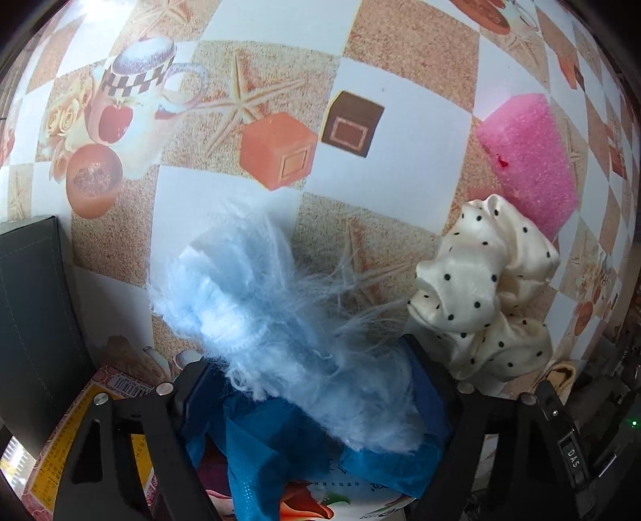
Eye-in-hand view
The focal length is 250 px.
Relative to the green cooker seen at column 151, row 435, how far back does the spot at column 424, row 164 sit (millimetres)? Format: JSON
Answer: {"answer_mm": null}
